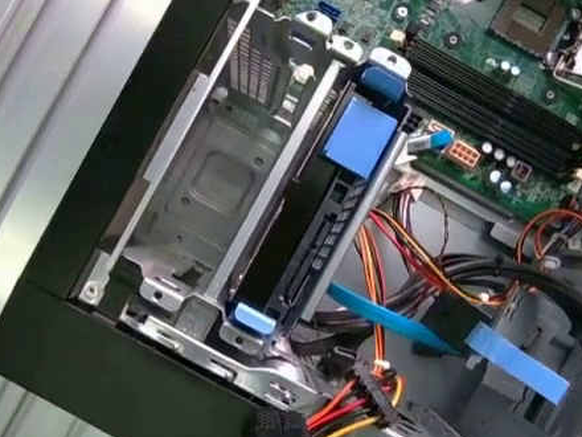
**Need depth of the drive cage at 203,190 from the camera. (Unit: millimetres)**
It's roughly 359 millimetres from the lens.

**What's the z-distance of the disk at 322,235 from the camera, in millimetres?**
The camera is 214 millimetres from the disk at 322,235.

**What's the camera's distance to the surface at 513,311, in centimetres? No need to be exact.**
Approximately 32 centimetres.

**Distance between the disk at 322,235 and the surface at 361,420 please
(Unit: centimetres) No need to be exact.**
I'd say 7 centimetres.

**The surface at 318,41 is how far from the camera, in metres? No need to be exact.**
Estimated at 0.22 metres.

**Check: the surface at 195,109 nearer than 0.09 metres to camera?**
No

